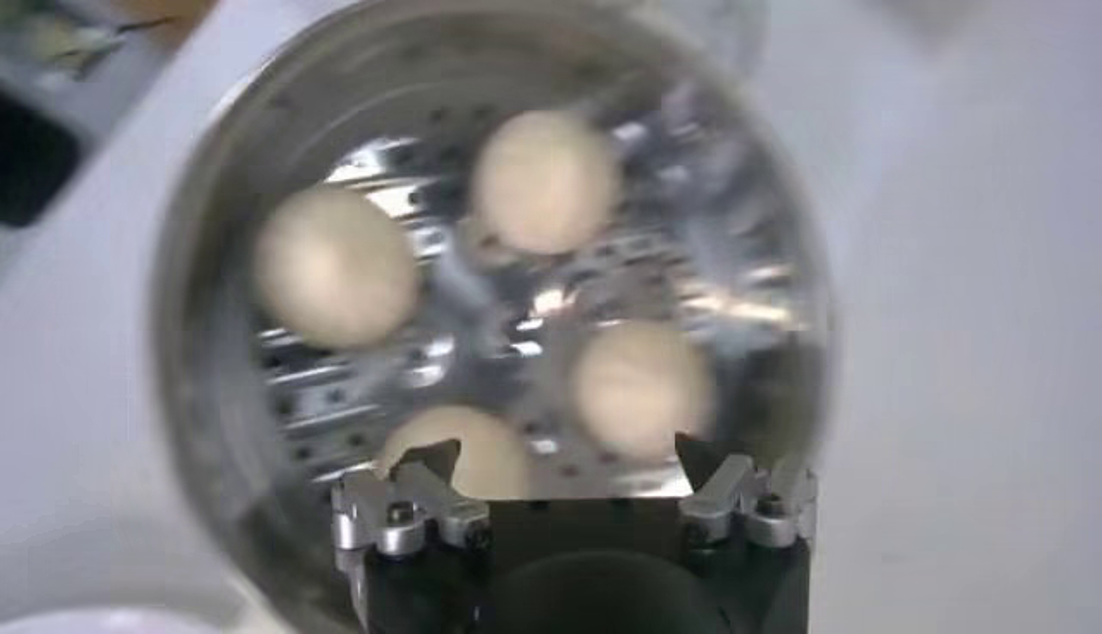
Looking through the camera, the steamer is about 21.4 cm away.
A grasp on the baozi requires a jaw opening of about 7.4 cm.
The image puts the baozi at a depth of 28.4 cm.
